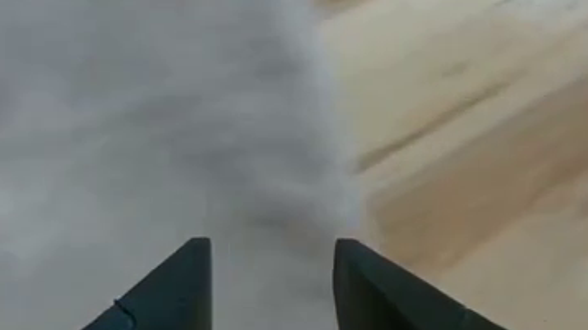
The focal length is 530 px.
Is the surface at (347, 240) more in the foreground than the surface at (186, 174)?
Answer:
Yep.
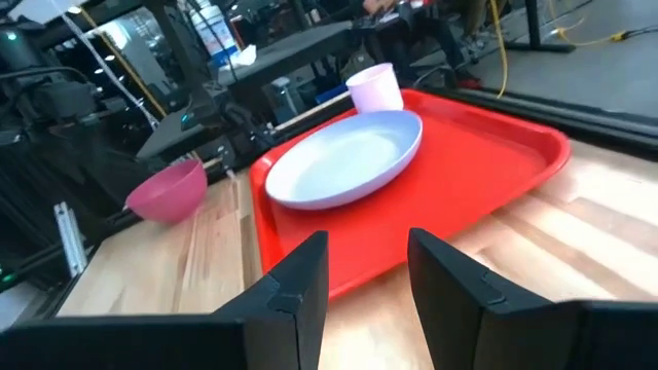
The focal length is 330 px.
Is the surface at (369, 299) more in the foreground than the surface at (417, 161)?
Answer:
Yep.
